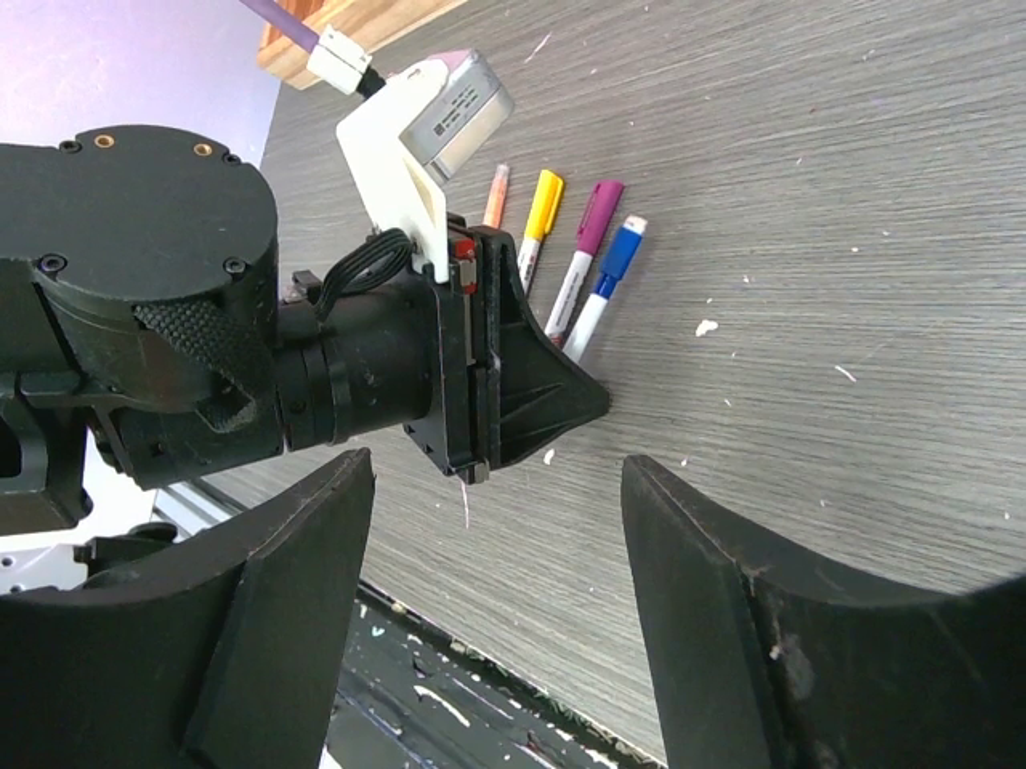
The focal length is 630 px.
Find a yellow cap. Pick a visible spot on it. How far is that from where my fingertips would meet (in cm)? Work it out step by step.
Where the fingertips would meet: pixel (495, 467), depth ≈ 14.9 cm
Yellow cap: pixel (550, 185), depth ≈ 36.5 cm
Ahead = object depth - fingertip depth = 36.5 - 14.9 = 21.6 cm
Right of the fingertips ≈ 2.9 cm
Down from the fingertips ≈ -13.8 cm
Straight-line distance = √(ahead² + right² + down²) = √(21.6² + 2.9² + (-13.8)²) = 25.8 cm
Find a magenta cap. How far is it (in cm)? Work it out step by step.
Pixel: (606, 193)
Edge pixels: (583, 250), (612, 179)
Span in pixels = √((612 - 583)² + (250 - 179)²) = 77 px
True span ≈ 4.0 cm
Distance = focal length × true span / span in pixels = 630 × 4.0 / 77 = 32.7 cm
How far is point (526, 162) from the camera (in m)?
0.398
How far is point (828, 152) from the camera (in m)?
0.265
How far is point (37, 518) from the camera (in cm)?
19.0
